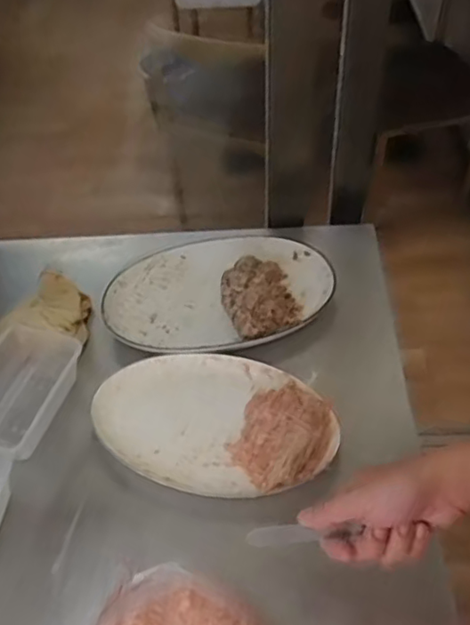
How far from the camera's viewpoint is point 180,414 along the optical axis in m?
0.75

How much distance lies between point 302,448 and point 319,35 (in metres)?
0.88

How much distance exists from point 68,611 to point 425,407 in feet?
4.18

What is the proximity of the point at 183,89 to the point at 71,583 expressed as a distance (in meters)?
1.44

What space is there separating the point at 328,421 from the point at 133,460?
0.23 m

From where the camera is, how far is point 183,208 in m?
2.32

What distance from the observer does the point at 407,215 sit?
2.10 metres

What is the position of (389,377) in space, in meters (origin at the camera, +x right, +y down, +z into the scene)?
(0.209, 0.090, 0.847)

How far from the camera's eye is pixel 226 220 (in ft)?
7.53

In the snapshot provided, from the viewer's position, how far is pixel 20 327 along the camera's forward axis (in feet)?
2.56

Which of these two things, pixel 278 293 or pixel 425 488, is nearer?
pixel 425 488

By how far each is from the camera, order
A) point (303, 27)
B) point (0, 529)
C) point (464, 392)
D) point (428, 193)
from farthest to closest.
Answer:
1. point (428, 193)
2. point (464, 392)
3. point (303, 27)
4. point (0, 529)

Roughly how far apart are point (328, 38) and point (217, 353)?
0.76 m

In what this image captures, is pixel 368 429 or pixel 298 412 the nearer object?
pixel 298 412

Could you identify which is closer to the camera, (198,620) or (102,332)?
(198,620)

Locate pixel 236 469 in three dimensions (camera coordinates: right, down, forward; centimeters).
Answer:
(0.1, 18.0, 69.8)

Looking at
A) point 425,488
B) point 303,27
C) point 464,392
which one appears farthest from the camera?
point 464,392

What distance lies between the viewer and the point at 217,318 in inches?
33.80

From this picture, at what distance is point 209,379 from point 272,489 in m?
0.17

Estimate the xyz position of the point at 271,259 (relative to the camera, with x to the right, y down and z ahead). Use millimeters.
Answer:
(51, -75, 901)

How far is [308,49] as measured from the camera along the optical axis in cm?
124.5

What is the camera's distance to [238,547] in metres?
0.66

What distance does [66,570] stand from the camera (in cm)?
65.1
